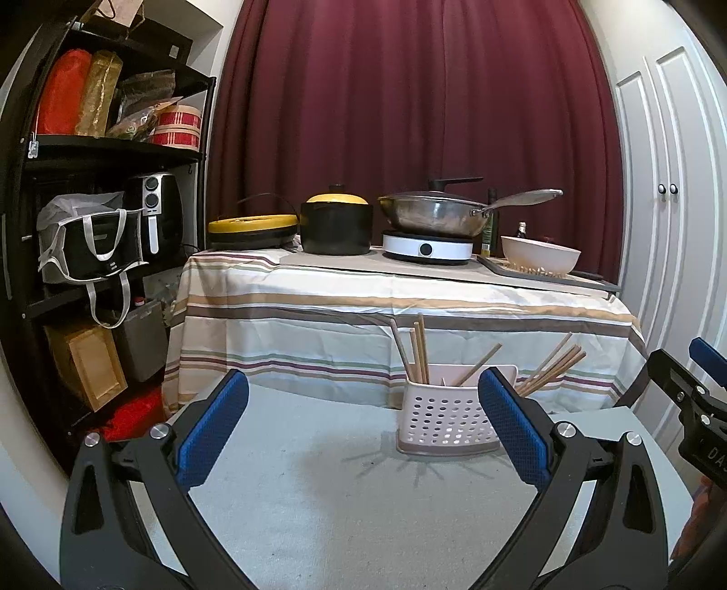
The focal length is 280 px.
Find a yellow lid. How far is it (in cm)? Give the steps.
Position in the image: (331, 197)
Opposite edges: (311, 197), (364, 199)
Size in pixels = √((364 − 311)² + (199 − 197)²) = 53 px
True size ≈ 14.9 cm
Depth = focal length × true size ÷ size in pixels = 280 × 14.9 ÷ 53 = 78.7 cm
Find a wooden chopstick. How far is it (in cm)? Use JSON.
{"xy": [495, 349], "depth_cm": 54.8}
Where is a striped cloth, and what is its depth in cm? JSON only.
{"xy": [304, 330], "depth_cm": 62.6}
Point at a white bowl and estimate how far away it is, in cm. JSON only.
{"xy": [534, 254], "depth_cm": 57.4}
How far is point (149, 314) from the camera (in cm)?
68.2
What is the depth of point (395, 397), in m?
0.621
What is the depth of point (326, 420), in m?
0.474
